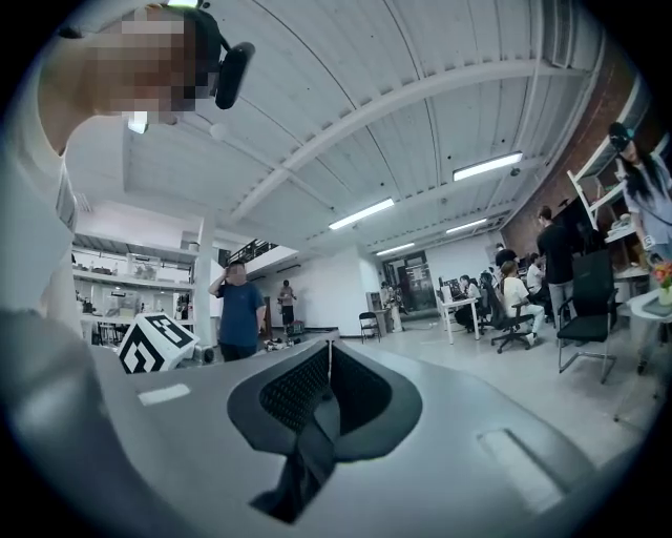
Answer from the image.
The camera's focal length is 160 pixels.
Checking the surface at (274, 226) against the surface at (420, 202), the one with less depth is the surface at (420, 202).
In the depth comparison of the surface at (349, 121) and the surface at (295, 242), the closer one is the surface at (349, 121).
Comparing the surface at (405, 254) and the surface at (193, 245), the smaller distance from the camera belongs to the surface at (193, 245).
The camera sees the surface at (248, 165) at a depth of 5.8 feet.
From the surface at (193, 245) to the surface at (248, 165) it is 4.3 feet.
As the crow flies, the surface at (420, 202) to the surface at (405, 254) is 9.0 feet.
